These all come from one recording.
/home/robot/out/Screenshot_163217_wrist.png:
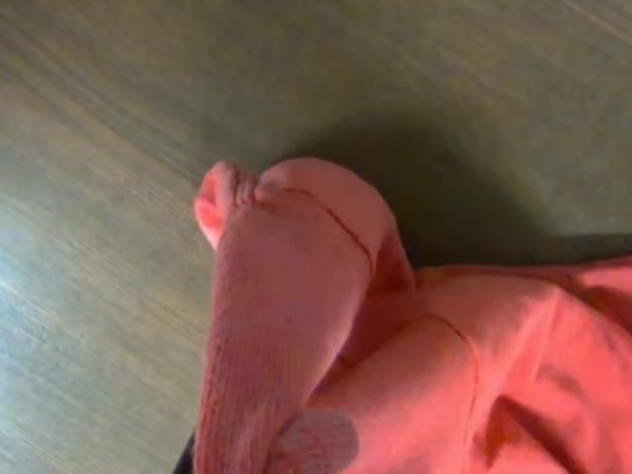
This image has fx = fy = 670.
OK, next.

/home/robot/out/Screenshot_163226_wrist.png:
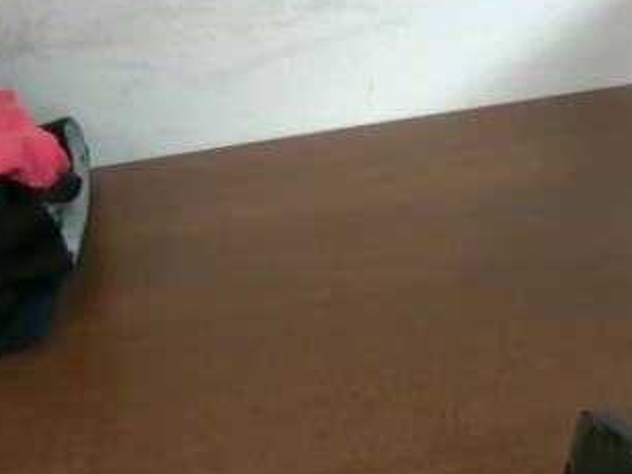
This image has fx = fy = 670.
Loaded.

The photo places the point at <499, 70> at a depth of 0.64 m.
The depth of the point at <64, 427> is 0.34 m.
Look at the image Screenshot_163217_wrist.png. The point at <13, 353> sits 0.37 m from the camera.
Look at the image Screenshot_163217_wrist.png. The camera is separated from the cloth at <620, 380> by 0.32 m.
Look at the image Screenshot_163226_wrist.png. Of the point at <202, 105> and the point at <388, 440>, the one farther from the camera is the point at <202, 105>.
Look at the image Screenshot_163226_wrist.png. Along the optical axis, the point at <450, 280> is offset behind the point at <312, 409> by 0.08 m.
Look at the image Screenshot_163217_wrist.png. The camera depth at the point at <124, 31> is 0.34 m.
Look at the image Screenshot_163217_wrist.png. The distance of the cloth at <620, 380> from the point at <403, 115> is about 0.16 m.
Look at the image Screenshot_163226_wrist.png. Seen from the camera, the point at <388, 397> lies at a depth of 0.34 m.
